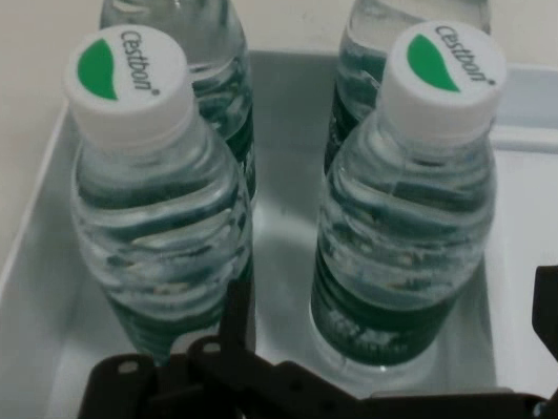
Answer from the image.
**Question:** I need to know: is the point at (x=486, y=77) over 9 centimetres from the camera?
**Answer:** Yes.

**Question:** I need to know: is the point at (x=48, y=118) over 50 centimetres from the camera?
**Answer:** No.

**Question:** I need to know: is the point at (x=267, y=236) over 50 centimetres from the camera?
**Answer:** No.

